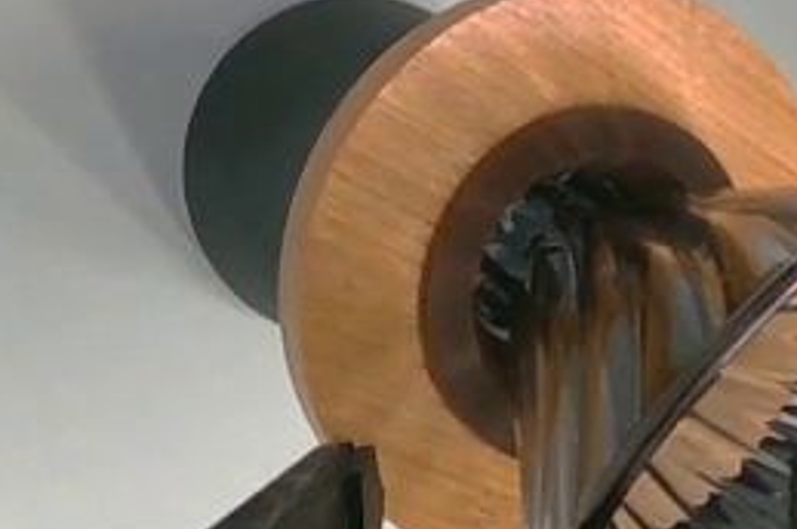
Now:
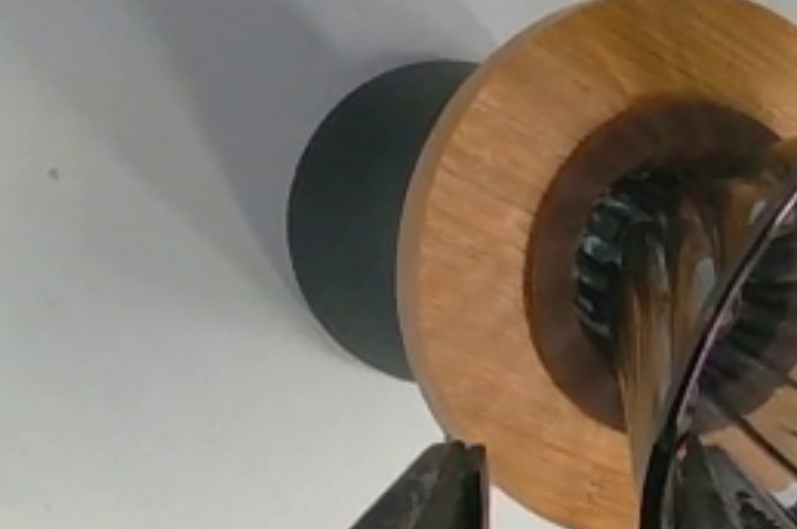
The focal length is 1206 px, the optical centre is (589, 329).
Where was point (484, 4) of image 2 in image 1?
out of view
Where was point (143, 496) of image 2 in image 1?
[20, 450]
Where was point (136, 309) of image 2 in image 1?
[14, 253]
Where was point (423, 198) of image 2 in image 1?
[311, 207]
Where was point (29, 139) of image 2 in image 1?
out of view
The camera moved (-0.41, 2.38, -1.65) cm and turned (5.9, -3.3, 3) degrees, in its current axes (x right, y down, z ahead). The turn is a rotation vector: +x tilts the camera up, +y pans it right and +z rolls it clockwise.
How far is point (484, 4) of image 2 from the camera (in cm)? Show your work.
Match in image 1: out of view, so can't triangulate
Depth by eye ≈ 34.0 cm
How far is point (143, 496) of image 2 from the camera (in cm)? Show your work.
Match in image 1: (20, 450)
Lens distortion: small
Without the rotation = (20, 450) rotated by (-5.9, 3.3, -3) degrees = (104, 600)
Parallax in y = 600 − 496 = 104 px
Pixels from centre = 600 − 329 = 271 px
Depth = (focal length × move down − pixels from centre × move ahead) ÷ parallax = (1206 × 2.38 − 271 × (-1.65)) ÷ 104 = (2870.28 − (-447.15)) ÷ 104 = 3317.43 ÷ 104 = 31.9 cm
